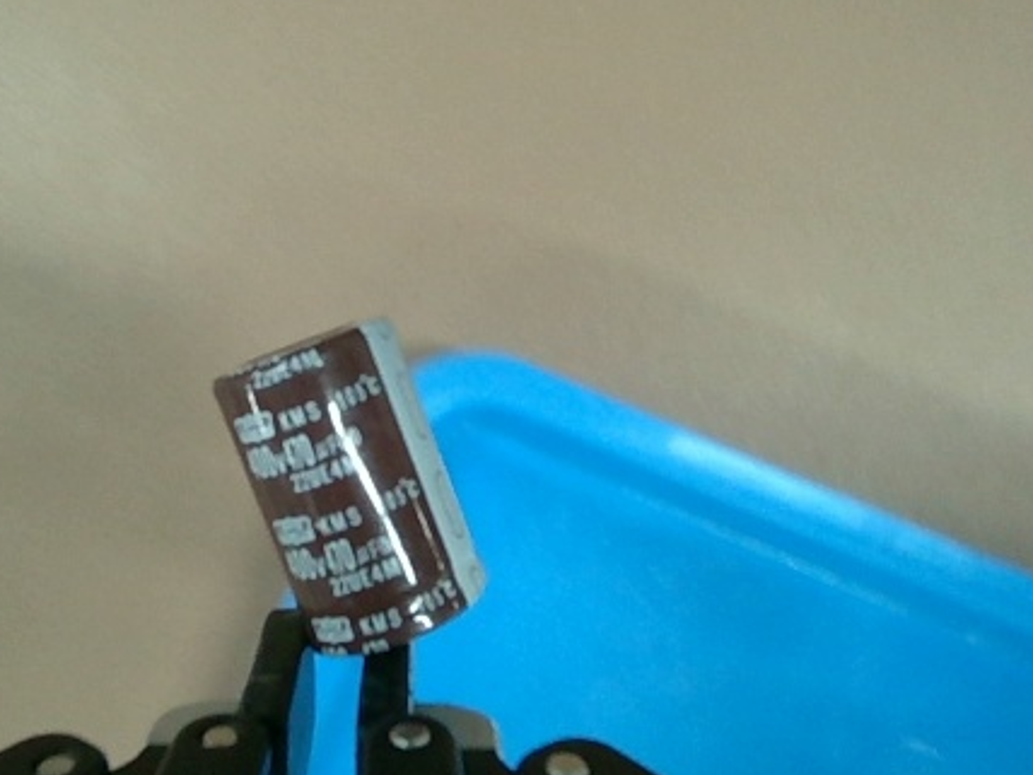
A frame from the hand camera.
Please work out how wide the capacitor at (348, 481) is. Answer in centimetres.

2.7 centimetres.

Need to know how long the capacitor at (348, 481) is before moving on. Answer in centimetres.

4.4 centimetres.

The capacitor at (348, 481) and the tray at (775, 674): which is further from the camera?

The tray.

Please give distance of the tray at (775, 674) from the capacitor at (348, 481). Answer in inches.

8.5 inches.

